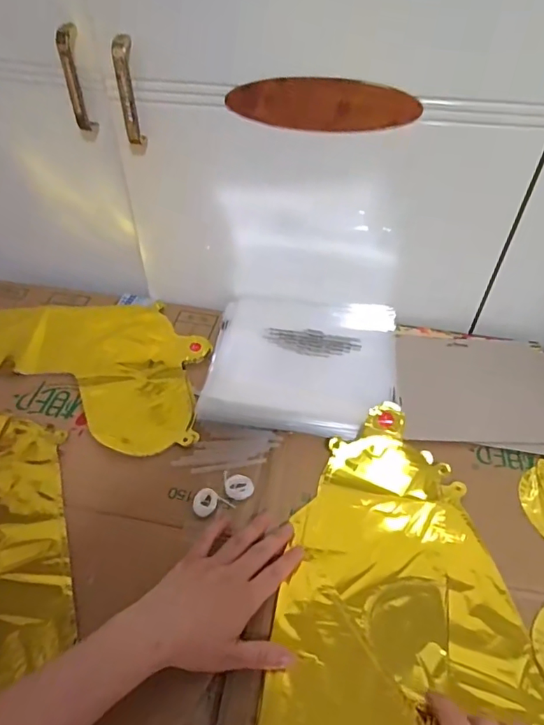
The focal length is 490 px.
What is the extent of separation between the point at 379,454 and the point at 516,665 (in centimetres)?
20.6

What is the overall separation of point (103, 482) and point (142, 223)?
1.117 feet

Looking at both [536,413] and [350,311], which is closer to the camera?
[536,413]

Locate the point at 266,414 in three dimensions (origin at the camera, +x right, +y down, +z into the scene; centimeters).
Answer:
(-0.7, 5.9, 55.6)

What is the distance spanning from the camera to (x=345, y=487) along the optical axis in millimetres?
506

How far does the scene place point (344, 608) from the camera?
1.377ft

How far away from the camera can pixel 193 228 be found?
24.83 inches

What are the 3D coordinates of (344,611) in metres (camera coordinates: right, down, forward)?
(0.062, 0.212, 0.418)

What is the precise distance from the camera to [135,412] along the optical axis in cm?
56.1

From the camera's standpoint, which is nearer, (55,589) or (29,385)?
(55,589)

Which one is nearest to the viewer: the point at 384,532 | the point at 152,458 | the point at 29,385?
the point at 384,532

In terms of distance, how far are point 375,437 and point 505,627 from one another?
0.643 ft

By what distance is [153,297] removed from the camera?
0.730 m

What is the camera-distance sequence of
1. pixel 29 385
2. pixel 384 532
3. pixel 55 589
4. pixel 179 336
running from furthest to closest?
pixel 179 336 > pixel 29 385 > pixel 384 532 > pixel 55 589

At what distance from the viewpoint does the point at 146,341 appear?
0.637 meters

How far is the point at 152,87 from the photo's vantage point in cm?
54.2

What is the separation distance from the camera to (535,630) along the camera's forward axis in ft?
1.351

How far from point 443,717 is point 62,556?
333 mm

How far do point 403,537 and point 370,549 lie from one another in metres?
0.035

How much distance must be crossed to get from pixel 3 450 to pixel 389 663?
0.429 m

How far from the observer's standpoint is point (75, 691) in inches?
12.61

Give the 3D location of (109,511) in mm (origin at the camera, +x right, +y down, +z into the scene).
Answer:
(-158, 145, 477)
